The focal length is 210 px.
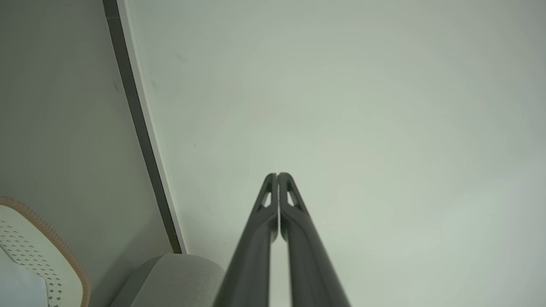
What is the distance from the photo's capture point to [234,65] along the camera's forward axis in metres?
0.600

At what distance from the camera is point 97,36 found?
53.3 cm

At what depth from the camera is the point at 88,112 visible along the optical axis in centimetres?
52.7

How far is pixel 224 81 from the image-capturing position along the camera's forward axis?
0.622 m

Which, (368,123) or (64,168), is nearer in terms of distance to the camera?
(64,168)

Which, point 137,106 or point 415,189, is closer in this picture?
point 137,106

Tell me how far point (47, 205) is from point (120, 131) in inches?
11.33

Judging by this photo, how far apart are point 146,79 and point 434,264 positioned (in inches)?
55.16

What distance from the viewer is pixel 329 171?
0.751m

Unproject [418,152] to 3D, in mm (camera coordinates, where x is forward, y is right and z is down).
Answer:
(698, 497, -37)

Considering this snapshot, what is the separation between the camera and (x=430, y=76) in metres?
0.587

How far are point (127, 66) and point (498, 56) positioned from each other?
1.077 metres

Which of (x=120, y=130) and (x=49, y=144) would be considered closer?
(x=49, y=144)

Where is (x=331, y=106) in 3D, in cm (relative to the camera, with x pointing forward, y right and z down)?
(64.6, 18.1, -17.8)

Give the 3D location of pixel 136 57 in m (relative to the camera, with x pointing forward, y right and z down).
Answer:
(0.591, -0.403, -0.313)

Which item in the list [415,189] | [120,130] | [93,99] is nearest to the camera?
[93,99]

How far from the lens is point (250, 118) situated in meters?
0.673

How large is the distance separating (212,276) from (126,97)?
63.8cm

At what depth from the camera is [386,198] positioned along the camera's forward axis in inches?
31.10

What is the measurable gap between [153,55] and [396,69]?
0.709m

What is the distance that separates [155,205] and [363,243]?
0.895 meters

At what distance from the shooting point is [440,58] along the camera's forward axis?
56.3 centimetres

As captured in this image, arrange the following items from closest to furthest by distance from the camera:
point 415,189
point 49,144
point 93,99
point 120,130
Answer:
point 49,144
point 93,99
point 120,130
point 415,189
